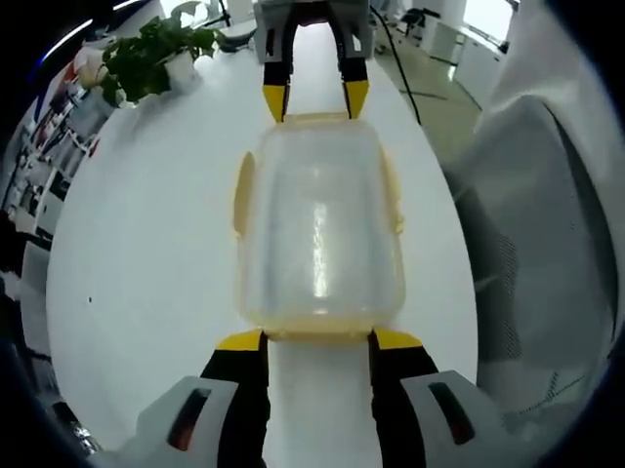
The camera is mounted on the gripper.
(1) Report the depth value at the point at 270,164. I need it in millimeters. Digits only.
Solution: 228
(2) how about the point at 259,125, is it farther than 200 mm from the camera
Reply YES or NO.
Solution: YES
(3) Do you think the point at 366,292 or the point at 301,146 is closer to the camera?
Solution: point at 366,292
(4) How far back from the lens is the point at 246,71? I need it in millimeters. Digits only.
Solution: 371
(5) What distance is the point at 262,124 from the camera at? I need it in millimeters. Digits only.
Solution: 278
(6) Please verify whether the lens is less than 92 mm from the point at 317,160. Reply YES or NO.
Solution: NO
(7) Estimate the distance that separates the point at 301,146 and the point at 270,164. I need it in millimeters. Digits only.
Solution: 42
